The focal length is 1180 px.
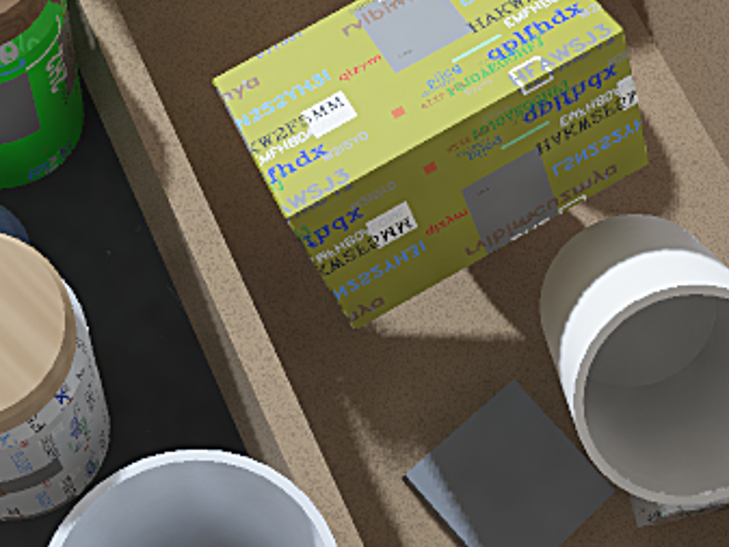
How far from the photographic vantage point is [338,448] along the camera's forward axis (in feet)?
1.491

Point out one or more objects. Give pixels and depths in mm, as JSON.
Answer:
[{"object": "mug", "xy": [684, 359], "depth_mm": 441}, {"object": "tile", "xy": [509, 487], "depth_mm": 448}]

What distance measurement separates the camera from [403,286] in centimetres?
40.4

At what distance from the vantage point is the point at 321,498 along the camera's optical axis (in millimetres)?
374

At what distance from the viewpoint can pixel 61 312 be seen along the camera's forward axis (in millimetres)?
331

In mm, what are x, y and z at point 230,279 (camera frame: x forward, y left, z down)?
(397, 44, 2)

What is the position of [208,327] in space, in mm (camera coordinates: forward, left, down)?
(427, 56, 19)

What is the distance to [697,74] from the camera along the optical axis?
0.522 m

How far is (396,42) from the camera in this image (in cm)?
39.0

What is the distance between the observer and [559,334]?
385 millimetres

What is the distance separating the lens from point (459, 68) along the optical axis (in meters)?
0.373
